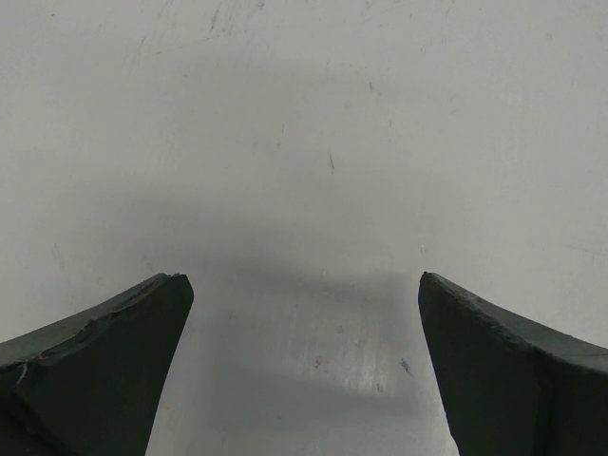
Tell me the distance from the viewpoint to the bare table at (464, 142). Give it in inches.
8.5
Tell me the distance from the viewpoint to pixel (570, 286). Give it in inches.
7.5
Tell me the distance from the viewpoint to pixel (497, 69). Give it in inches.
9.2
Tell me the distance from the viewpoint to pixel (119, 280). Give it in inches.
7.3
